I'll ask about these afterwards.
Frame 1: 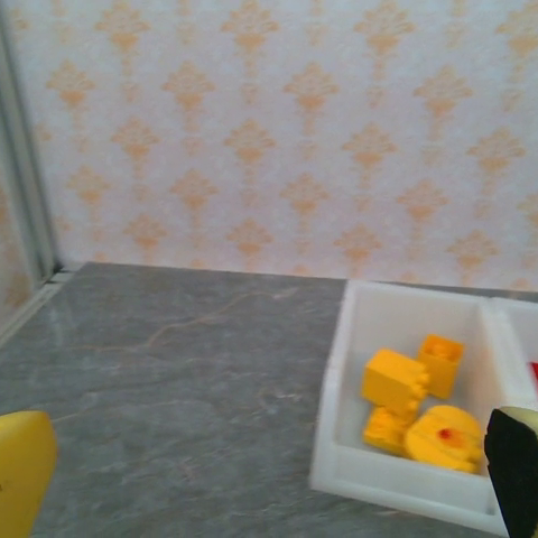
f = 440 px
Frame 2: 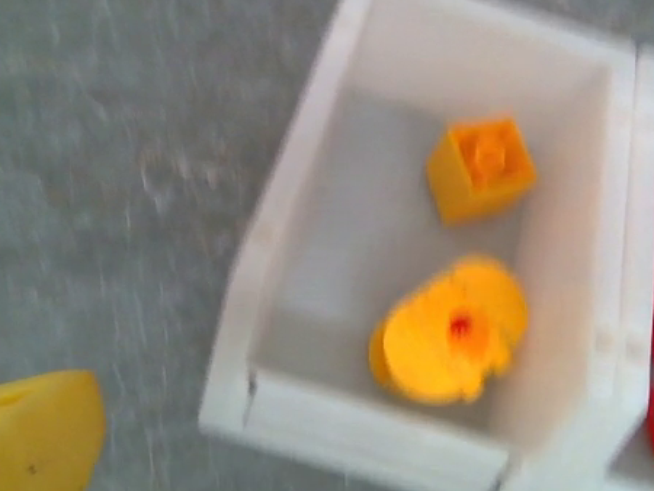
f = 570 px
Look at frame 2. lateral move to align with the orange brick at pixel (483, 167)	1.8 inches to the right
